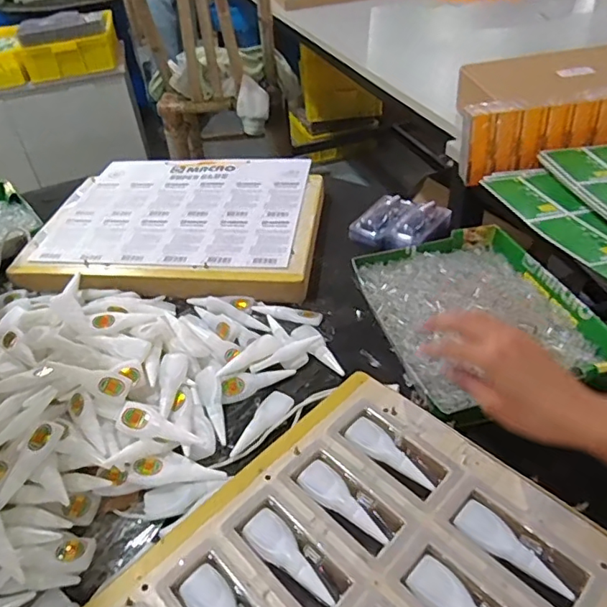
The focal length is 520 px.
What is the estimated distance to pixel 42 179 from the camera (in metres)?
2.350

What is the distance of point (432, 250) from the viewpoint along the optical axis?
2.335 ft

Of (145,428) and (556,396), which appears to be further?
(145,428)

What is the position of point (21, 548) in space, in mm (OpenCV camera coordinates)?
(-229, 198, 421)

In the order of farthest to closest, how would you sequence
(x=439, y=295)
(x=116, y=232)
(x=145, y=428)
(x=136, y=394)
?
(x=116, y=232)
(x=439, y=295)
(x=136, y=394)
(x=145, y=428)

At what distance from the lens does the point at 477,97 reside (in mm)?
975

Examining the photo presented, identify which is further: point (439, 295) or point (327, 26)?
point (327, 26)

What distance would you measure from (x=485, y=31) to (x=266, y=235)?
1377mm

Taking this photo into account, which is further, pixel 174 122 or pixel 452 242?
pixel 174 122

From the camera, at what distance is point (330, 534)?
42.1cm

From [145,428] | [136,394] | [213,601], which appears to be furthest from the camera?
[136,394]

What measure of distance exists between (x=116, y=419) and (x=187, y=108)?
1512 mm

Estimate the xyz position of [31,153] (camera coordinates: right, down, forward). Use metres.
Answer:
(-1.241, -0.684, 2.270)

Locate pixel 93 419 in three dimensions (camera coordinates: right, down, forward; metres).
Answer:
(-0.201, 0.110, 0.493)

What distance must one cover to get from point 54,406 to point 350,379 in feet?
0.979

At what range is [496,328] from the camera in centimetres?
45.6

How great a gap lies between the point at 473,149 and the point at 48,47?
1968 mm

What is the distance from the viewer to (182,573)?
0.401 m

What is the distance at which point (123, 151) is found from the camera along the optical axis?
7.912 ft

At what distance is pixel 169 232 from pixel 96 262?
0.364ft

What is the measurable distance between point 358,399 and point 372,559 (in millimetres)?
146

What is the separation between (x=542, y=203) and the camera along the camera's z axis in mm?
711

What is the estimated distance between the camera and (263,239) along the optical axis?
71.8 cm
